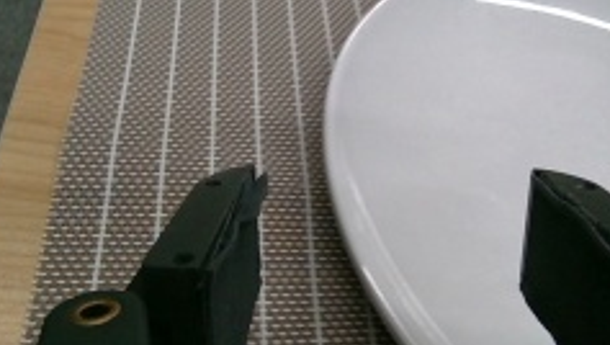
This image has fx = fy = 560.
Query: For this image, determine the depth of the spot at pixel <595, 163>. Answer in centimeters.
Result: I'd estimate 17.2 cm.
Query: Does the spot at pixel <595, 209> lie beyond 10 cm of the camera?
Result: No
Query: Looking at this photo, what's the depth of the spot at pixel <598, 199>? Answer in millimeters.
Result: Approximately 81 mm.
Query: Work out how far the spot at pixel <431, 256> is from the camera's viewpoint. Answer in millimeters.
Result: It's 138 mm away.
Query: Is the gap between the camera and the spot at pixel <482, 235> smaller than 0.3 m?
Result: Yes
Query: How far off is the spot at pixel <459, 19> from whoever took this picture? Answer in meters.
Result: About 0.192 m from the camera.
